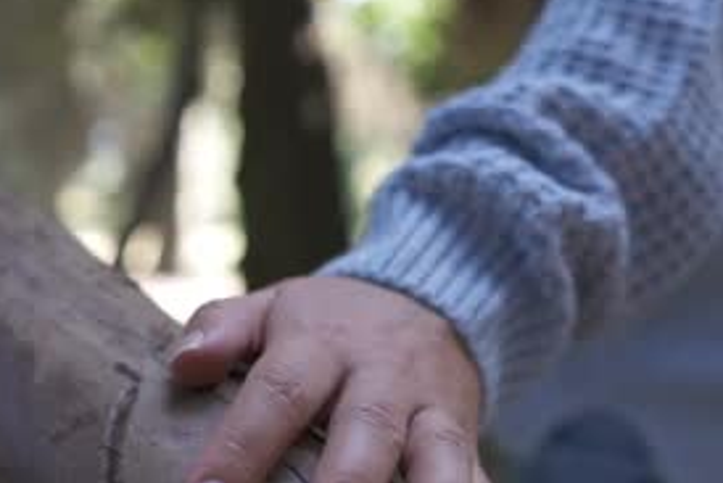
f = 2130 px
the sweater cuff real-world length ... 9.0 cm.
the sweater cuff depth from viewpoint ... 77.9 cm.
